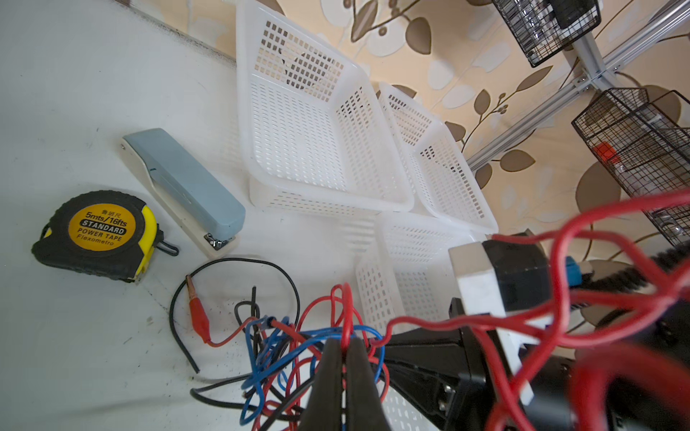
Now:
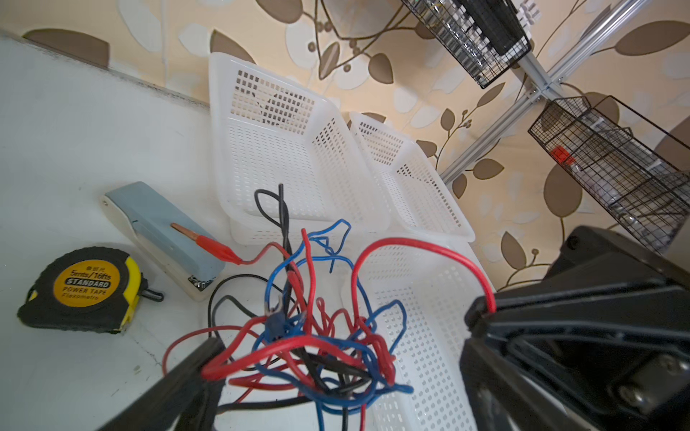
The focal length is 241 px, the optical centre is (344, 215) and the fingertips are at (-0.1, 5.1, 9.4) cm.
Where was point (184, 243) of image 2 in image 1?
[203, 199]
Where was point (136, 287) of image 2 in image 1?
[152, 237]
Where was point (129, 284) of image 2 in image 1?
[144, 233]
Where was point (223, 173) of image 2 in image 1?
[246, 130]
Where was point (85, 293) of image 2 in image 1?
[100, 237]
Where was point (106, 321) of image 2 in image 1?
[120, 268]
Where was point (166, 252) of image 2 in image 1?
[183, 206]
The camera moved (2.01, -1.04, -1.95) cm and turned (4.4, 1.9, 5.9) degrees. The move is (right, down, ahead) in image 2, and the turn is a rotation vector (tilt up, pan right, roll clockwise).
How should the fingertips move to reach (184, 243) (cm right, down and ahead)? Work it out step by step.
Same point in image 1: (203, 199)
Lens distortion: small, but non-square pixels can throw off triangulation
Depth ~ 25.3 cm
Right of the camera = (x - centre x) * depth / focal length = (184 - 344) * 25.3 / 241 = -16.8 cm
Down from the camera = (y - centre y) * depth / focal length = (243 - 215) * 25.3 / 241 = 2.9 cm
From the fingertips = (right, down, depth) - fingertips = (-16.8, 2.9, 25.3) - (-0.1, 5.1, 9.4) = (-16.7, -2.2, 15.9) cm
Would closing now pinch that exact spot? no
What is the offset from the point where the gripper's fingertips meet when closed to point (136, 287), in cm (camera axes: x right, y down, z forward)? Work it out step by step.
Same point in image 1: (152, 237)
Lens distortion: small
Corrected for the turn = (152, 237) rotated by (-4.4, -1.9, -5.9) degrees = (140, 278)
Shift in y = 278 - 287 = -9 px, too small to triangulate
Depth ~ 23.5 cm
Right of the camera ~ -20.3 cm
Down from the camera ~ 6.6 cm
From the fingertips = (right, down, depth) - fingertips = (-20.3, 6.6, 23.5) - (-0.1, 5.1, 9.4) = (-20.2, 1.5, 14.1) cm
Would closing now pinch that exact spot? no
